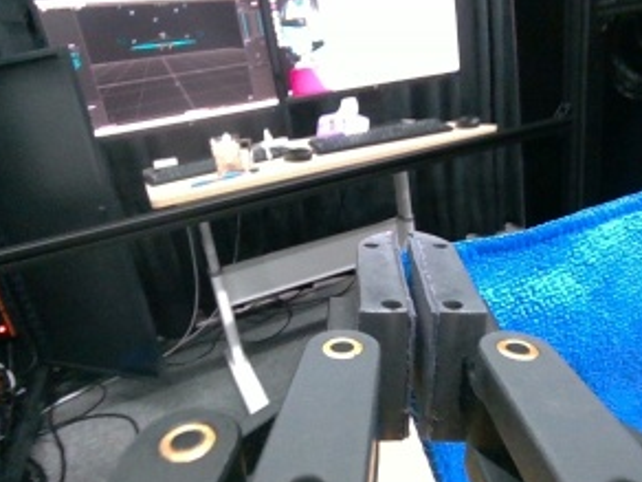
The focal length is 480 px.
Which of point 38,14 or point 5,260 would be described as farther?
point 38,14

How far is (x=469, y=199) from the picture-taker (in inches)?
95.05

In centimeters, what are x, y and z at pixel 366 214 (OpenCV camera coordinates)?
(21.3, -12.2, 222.3)

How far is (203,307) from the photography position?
1.982 metres

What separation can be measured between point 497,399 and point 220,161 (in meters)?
1.248

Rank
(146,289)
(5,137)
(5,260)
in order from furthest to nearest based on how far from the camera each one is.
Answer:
1. (146,289)
2. (5,137)
3. (5,260)

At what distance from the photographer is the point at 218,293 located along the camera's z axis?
1616mm

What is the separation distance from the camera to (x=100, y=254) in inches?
57.18

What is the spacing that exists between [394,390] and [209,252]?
154.1cm

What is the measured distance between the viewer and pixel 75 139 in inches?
51.81

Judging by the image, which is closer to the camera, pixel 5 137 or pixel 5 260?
pixel 5 260

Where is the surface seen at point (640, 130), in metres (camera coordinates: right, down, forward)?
(0.920, -0.316, 1.306)

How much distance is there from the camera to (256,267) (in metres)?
1.688

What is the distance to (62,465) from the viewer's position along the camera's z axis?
144.1 centimetres

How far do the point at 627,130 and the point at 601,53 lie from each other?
24.0cm

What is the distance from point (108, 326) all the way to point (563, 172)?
151.8cm

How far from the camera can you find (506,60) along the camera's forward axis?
2316mm
